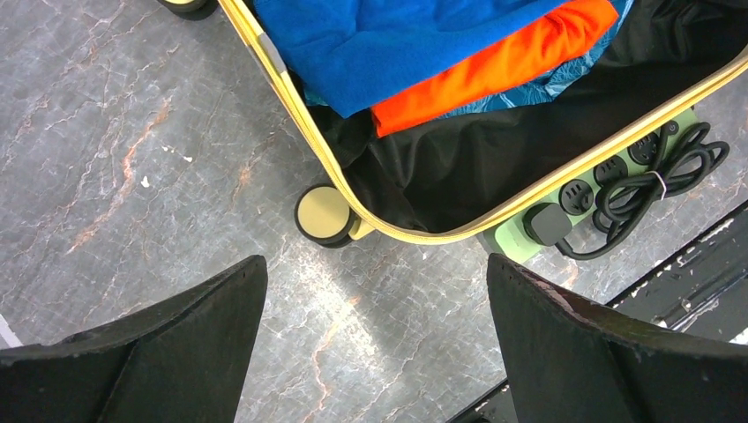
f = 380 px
**Suppose the caster wheel at x=325, y=216 was accidentally set down in the green power strip at x=510, y=241's spot. To return it, should it go right or left in this view?**
left

**After a quarter turn clockwise, is the green power strip at x=510, y=241 below or above the caster wheel at x=325, y=216?**
below

